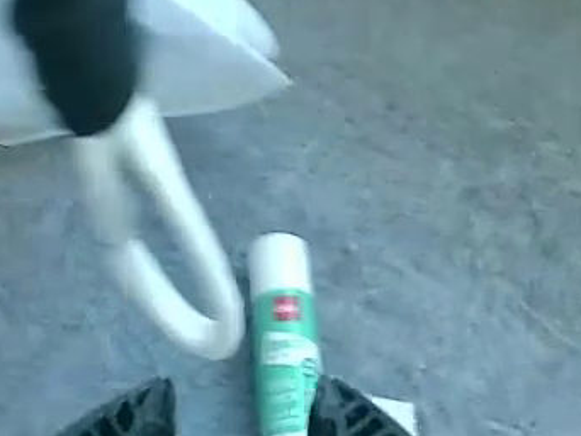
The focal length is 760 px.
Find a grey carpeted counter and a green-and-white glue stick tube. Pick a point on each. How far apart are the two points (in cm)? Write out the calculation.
Grey carpeted counter: pixel (549, 185), depth ≈ 28.1 cm
Green-and-white glue stick tube: pixel (281, 348), depth ≈ 23.5 cm
Gap across the image ≈ 11.5 cm
Depth gap = 28.1 - 23.5 = 4.6 cm
Distance = √(gap across the image² + depth gap²) = √(11.5² + 4.6²) = 12.4 cm
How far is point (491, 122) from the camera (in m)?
0.298
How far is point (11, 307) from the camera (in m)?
0.263
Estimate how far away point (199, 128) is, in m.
0.302
